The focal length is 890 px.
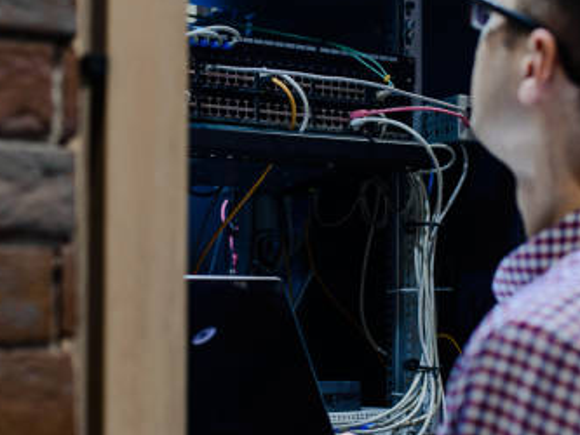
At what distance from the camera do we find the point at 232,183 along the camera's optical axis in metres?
1.84

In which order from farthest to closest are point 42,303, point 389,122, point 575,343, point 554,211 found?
point 389,122 > point 554,211 > point 575,343 > point 42,303

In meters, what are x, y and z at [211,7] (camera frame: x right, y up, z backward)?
(-0.16, 0.42, -1.76)

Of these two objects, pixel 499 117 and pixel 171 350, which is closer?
pixel 171 350

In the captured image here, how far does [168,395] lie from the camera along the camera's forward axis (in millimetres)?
574

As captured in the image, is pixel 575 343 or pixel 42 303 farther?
pixel 575 343

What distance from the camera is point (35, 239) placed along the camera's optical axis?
0.54 m

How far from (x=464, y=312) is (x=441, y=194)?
258 millimetres

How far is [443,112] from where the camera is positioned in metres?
1.77

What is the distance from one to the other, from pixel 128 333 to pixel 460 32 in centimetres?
148

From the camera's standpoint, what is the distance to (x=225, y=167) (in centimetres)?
169

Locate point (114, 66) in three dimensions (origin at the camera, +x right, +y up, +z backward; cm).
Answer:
(-11, 10, -56)

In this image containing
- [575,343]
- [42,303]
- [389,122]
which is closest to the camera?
[42,303]

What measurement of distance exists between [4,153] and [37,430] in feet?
0.55

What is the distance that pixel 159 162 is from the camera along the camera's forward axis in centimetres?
58

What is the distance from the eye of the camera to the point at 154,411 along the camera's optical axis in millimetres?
565

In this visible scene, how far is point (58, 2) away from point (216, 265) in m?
1.44

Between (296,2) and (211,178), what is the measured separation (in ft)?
1.33

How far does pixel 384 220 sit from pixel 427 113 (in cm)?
24

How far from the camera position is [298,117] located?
1.67m

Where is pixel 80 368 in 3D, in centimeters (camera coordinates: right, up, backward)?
(-13, -10, -56)

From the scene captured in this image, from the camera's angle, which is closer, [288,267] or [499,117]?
[499,117]

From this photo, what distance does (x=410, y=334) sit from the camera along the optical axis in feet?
6.04
